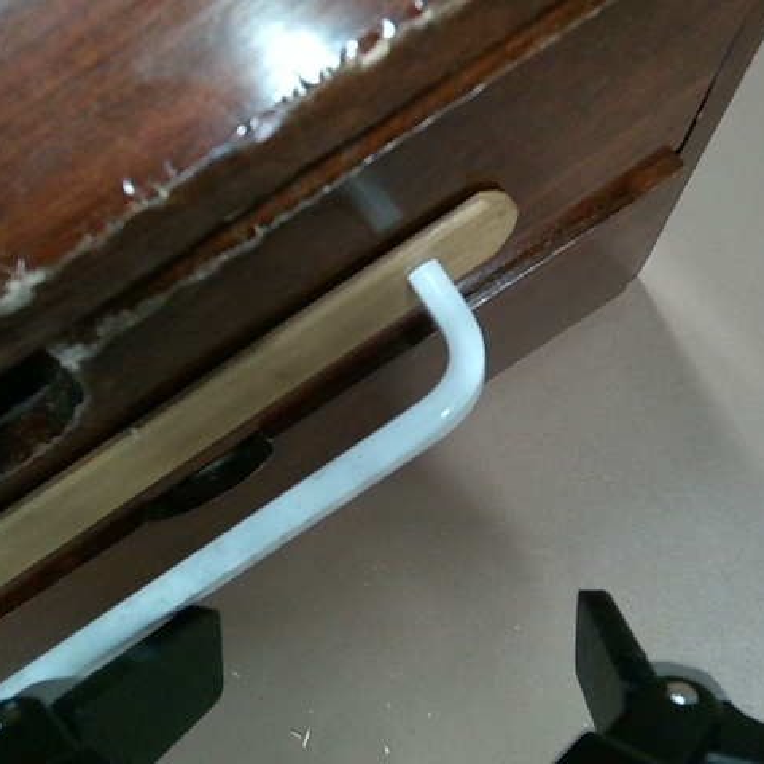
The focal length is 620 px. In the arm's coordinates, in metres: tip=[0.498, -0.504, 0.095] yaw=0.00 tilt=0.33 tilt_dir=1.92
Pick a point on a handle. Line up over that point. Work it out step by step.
Handle: at (425, 422)
Where the gripper would land: (438, 585)
Offset right in the image ≈ 0.016 m (measured in the arm's xy plane; from this camera angle, the point appears left of the landing spot)
Offset up in the image ≈ 0.046 m
Image right, in the arm's axes = (cos(yaw), sin(yaw)) = (cos(0.00), sin(0.00)) = (1.000, 0.000)
Image up, in the arm's axes = (-sin(yaw), cos(yaw)) = (0.000, 1.000)
Move = offset right × image right + offset up × image up = 0.016 × (1.000, 0.000) + 0.046 × (0.000, 1.000) = (0.016, 0.046) m
New position = tip + move = (0.498, -0.504) + (0.016, 0.046) = (0.514, -0.458) m
Length of the move = √(0.016² + 0.046²) = 0.049 m
Lined up before the move (within 0.02 m)? 0.049 ≥ 0.02, so no
